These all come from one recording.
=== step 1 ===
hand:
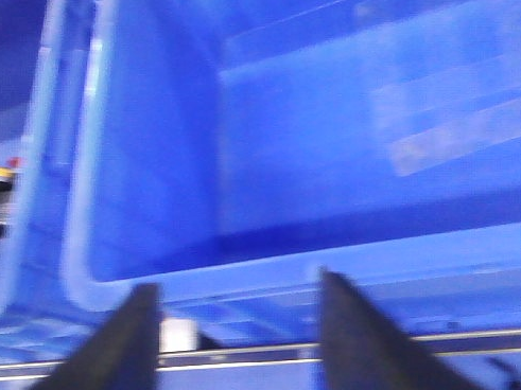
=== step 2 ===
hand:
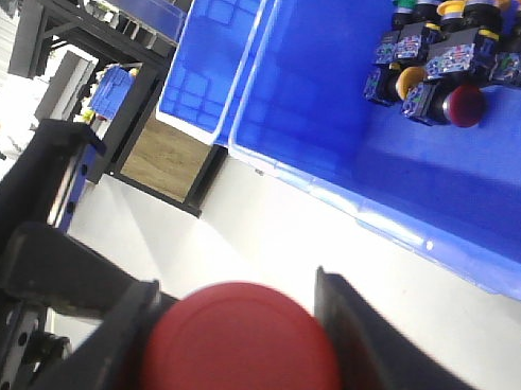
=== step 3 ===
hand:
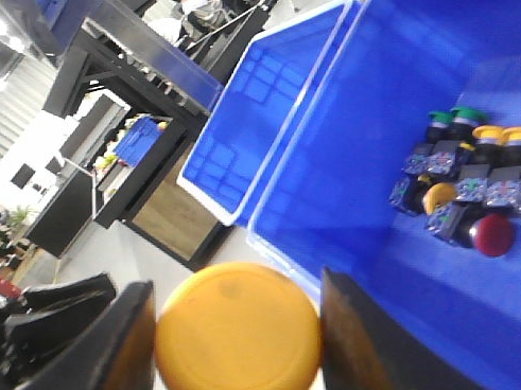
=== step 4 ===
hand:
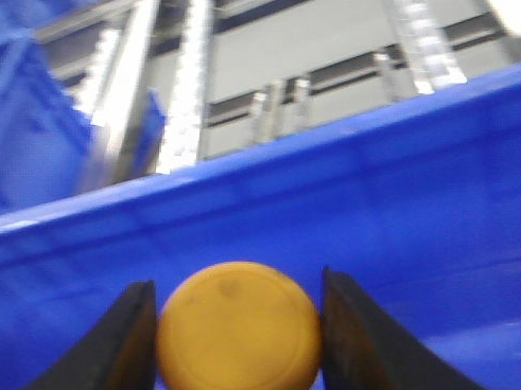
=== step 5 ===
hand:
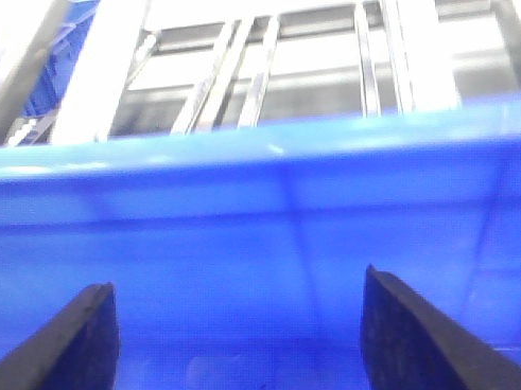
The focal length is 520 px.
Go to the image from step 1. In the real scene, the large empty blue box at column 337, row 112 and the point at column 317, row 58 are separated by 6.2 cm, point to point.
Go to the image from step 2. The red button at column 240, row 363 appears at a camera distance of 10.1 cm.
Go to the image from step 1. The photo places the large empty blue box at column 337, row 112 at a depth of 43.6 cm.
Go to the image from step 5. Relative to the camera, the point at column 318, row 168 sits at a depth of 16.3 cm.
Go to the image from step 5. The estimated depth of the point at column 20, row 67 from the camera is 47.9 cm.
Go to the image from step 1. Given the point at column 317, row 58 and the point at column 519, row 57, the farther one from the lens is the point at column 317, row 58.
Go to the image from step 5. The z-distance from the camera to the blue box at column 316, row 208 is 18.1 cm.
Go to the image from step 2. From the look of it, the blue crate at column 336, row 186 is 37.1 cm from the camera.
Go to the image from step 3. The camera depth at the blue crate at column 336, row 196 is 60.6 cm.
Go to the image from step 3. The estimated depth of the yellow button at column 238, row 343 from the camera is 10.6 cm.
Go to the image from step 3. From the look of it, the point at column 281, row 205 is 58.5 cm from the camera.
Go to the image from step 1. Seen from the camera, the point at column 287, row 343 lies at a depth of 35.1 cm.
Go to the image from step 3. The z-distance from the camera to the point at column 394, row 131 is 61.9 cm.
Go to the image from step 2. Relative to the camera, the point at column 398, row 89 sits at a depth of 55.5 cm.
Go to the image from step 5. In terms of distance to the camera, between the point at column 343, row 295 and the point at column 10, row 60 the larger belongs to the point at column 10, row 60.
